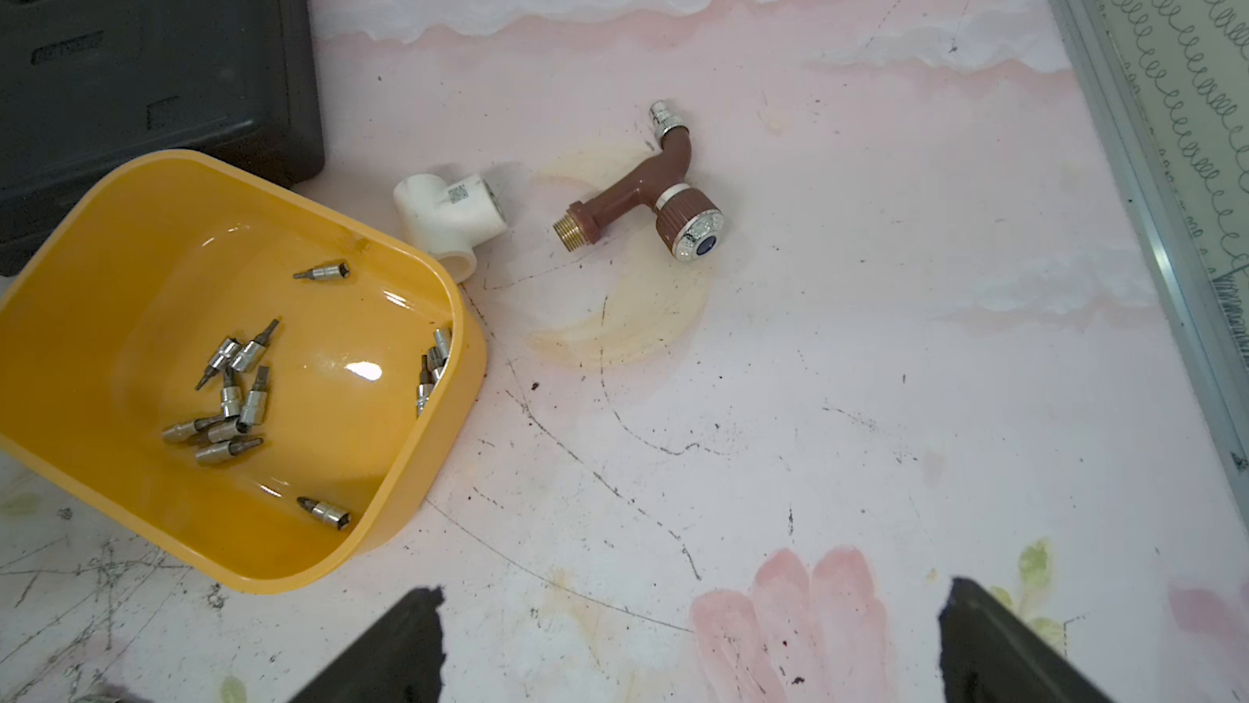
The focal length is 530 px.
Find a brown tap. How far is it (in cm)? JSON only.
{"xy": [689, 222], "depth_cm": 31.3}
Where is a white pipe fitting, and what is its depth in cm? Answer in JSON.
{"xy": [452, 218], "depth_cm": 32.2}
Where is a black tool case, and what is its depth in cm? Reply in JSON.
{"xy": [126, 60], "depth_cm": 32.7}
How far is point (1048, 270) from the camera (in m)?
0.337
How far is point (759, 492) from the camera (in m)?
0.303
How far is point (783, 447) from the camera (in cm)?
31.0
